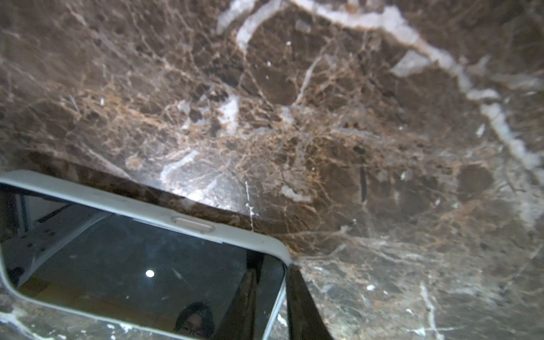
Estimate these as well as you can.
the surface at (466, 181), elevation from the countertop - 0.0 in
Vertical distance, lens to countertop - 3.3 in
